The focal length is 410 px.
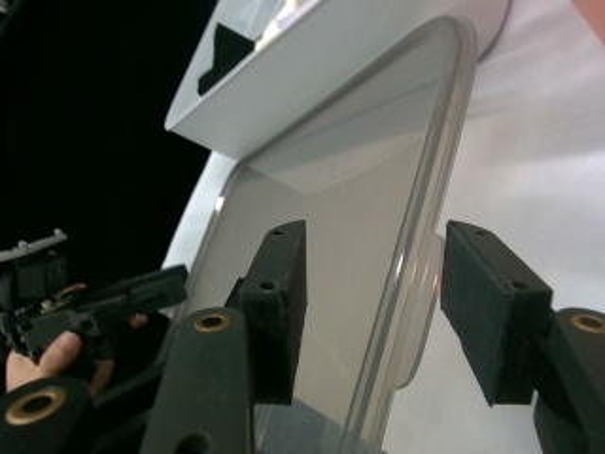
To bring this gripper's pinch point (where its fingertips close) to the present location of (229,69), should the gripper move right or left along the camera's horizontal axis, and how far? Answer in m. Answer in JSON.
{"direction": "left", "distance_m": 0.073}

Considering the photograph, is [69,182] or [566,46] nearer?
[566,46]

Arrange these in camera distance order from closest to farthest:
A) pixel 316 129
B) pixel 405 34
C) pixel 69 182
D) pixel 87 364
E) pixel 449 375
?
pixel 449 375 < pixel 405 34 < pixel 316 129 < pixel 87 364 < pixel 69 182

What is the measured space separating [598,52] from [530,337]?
130 millimetres

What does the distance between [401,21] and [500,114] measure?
0.06m

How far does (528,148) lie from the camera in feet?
0.49

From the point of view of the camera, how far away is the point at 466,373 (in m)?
0.14

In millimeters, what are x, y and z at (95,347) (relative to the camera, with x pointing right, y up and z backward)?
(-167, -98, -349)

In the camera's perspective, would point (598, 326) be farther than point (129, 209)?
No

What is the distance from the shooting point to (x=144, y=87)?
866 mm

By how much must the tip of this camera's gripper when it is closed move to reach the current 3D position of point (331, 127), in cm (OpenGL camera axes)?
(0.1, 7.2, -16.1)

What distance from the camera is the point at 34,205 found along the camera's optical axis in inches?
30.14

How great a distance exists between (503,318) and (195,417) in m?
0.05

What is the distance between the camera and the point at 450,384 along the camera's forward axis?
137mm

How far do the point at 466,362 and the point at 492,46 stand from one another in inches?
5.73

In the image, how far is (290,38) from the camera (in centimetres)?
20.2

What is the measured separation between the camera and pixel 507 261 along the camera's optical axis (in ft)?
0.25

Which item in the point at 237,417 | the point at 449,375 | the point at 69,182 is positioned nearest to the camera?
the point at 237,417

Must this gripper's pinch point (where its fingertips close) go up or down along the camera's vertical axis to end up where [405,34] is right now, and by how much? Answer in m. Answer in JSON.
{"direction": "up", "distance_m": 0.092}

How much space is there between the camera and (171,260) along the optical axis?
1.565 ft

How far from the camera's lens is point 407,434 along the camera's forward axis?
145 mm

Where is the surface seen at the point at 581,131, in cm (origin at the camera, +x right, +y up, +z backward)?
(9.7, 3.3, -13.4)

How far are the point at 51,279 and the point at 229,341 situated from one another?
347 mm

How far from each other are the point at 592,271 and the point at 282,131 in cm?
23.6

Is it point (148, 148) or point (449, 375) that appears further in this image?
point (148, 148)

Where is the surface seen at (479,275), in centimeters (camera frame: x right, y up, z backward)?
(3.5, -0.9, -7.8)

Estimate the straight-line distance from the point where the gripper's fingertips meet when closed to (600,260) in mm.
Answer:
69
